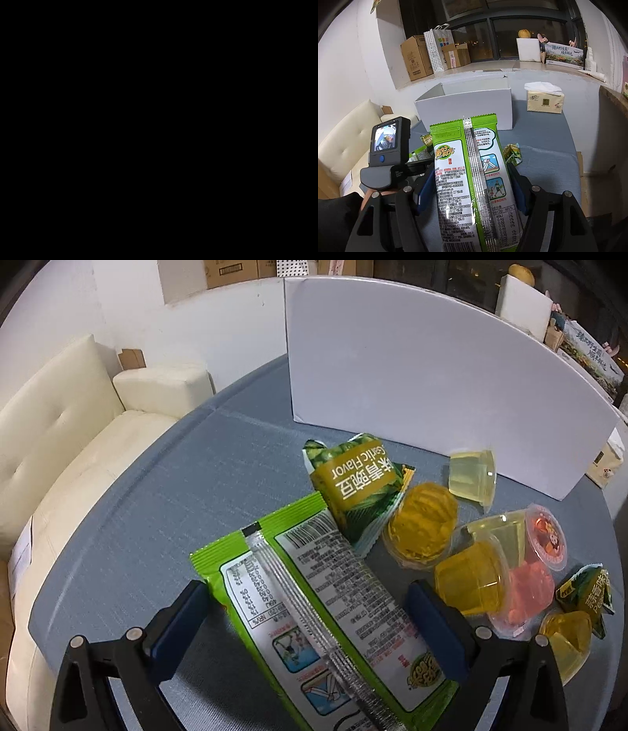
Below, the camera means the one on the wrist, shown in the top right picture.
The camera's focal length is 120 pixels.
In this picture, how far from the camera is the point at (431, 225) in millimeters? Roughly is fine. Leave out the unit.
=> 155
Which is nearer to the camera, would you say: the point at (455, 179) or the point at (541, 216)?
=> point at (541, 216)
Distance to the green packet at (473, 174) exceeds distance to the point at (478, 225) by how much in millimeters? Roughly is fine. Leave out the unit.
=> 26
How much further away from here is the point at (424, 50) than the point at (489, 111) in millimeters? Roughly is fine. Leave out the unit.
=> 432
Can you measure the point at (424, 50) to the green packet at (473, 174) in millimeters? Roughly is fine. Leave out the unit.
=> 1014
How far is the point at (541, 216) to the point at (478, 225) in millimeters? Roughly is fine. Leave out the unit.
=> 42
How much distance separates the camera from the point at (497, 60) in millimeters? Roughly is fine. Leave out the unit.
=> 853
